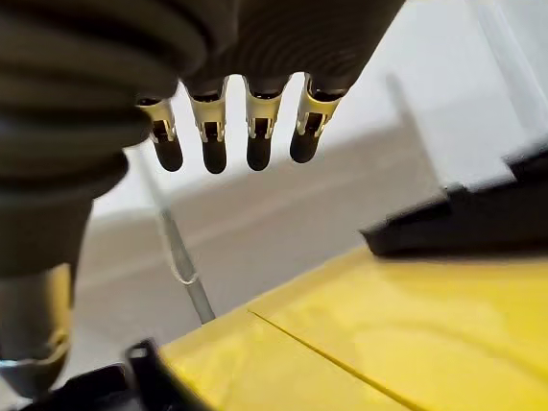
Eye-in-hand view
- Is the camera more than 4 cm away from the spot at pixel (43, 229)? (yes/no)
- Yes.
- Find the difference in distance from the camera, the spot at pixel (178, 395) versus the spot at pixel (125, 119). (Unit: cm) Round it.
- 3 cm.
- Of the spot at pixel (543, 287) and the spot at pixel (95, 127), which has the smaller depth?
- The spot at pixel (95, 127).
